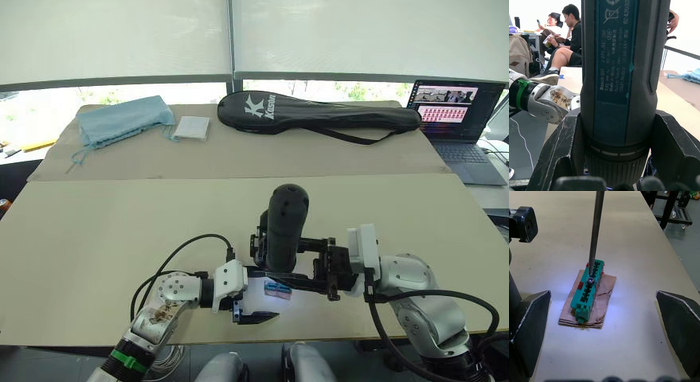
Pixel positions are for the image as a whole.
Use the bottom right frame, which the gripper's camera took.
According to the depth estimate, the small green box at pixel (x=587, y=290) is 100 millimeters from the camera.
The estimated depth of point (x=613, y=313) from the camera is 103 millimeters.
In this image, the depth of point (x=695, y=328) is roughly 67 millimeters.
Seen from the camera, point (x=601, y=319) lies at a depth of 98 millimeters.
